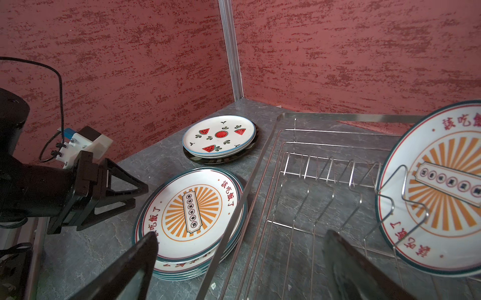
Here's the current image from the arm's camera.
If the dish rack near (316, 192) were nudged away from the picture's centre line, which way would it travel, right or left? right
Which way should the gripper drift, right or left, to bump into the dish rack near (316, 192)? right
